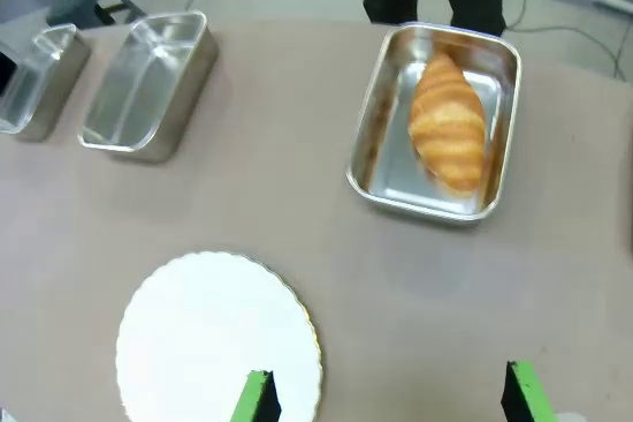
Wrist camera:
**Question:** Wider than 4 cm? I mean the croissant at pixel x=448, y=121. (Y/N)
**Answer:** Y

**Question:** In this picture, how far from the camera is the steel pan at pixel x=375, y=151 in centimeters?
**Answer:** 37.6 cm

